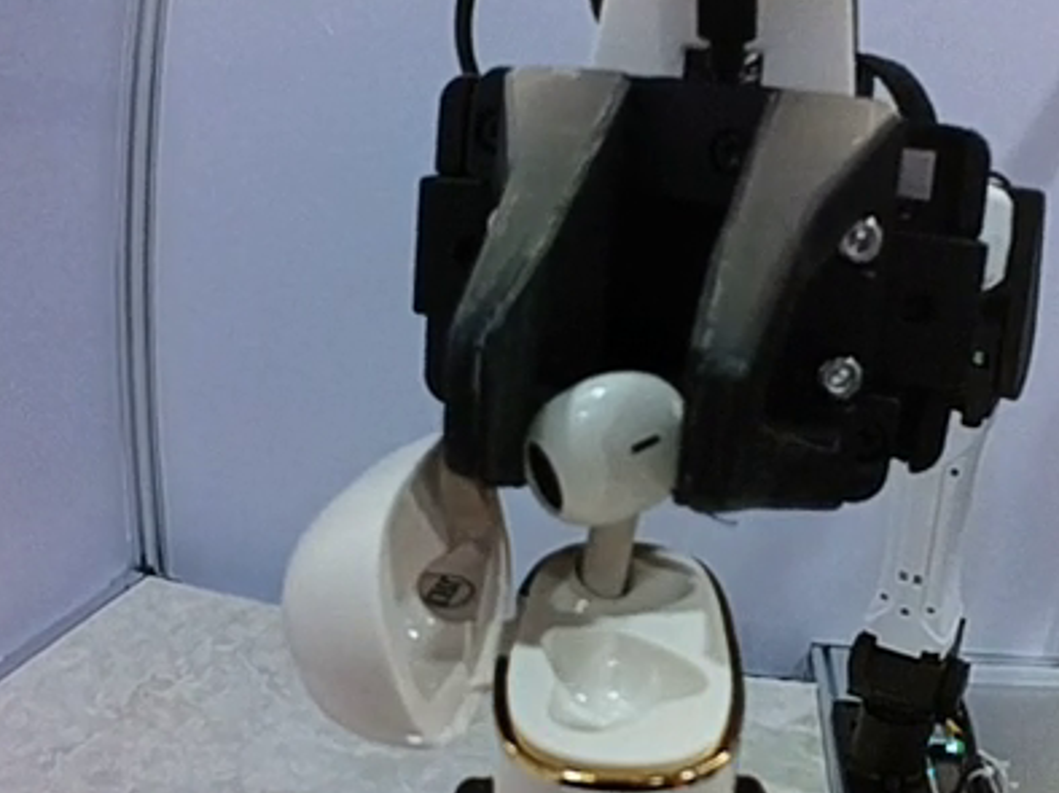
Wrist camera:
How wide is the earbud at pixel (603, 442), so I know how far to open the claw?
About 16 mm.
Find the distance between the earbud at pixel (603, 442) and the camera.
About 92 mm.
